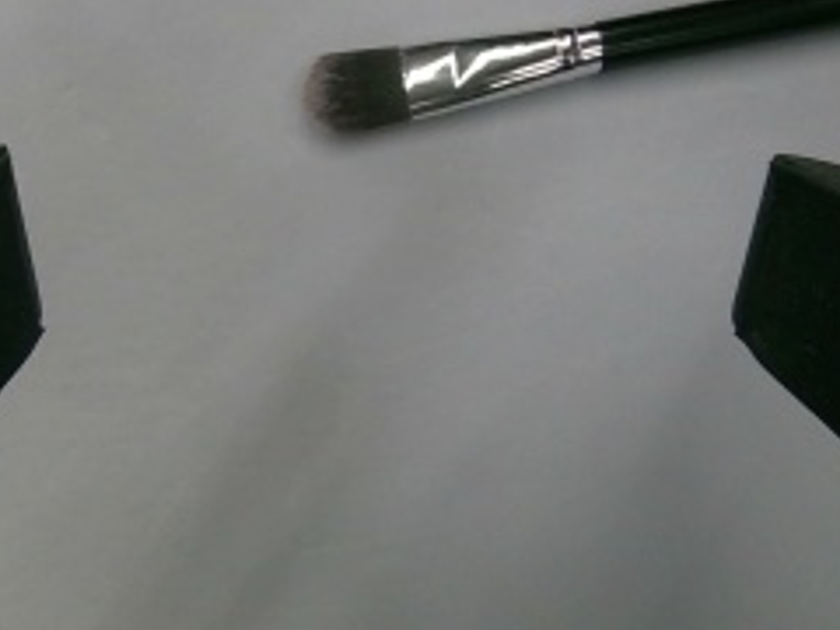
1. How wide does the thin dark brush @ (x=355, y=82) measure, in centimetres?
2 cm
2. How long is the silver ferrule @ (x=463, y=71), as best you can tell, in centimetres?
5 cm
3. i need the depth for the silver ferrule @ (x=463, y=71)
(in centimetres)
19 cm
